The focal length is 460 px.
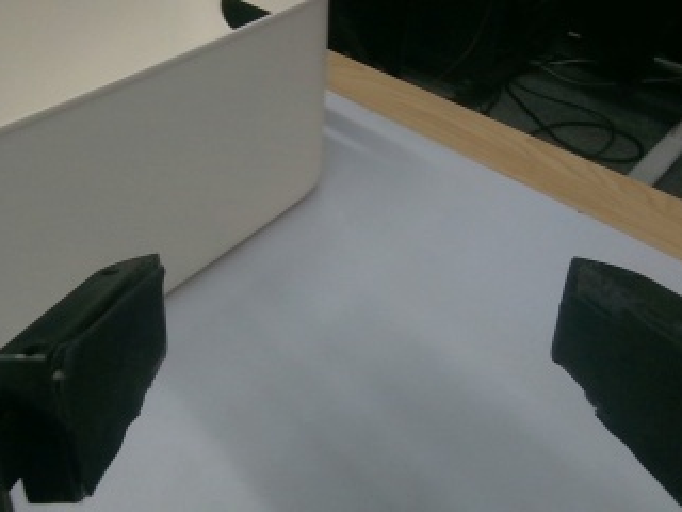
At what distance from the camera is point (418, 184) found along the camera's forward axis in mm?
369

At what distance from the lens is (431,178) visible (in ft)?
1.229

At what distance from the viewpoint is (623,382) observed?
0.250 feet

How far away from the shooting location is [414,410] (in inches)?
9.73

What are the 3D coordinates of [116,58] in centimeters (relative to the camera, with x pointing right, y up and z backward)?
(-17.7, 15.5, -35.1)

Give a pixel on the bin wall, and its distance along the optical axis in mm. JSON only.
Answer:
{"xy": [77, 161], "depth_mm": 184}

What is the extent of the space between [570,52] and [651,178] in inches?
32.65

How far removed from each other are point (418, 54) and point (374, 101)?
1296 millimetres

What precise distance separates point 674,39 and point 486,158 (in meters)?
1.754

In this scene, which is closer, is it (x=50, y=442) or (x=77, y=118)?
(x=50, y=442)

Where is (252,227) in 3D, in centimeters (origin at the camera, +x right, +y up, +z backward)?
(-6.0, 1.9, -30.8)

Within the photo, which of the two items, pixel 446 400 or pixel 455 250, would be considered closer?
pixel 446 400

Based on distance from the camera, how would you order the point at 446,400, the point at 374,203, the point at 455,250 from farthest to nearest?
the point at 374,203 > the point at 455,250 > the point at 446,400

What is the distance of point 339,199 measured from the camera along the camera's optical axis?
0.354 meters

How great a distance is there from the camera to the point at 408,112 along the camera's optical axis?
18.77 inches

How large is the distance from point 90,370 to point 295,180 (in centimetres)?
26.3

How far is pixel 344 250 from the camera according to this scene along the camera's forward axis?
1.049 feet

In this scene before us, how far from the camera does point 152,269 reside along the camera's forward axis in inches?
3.31
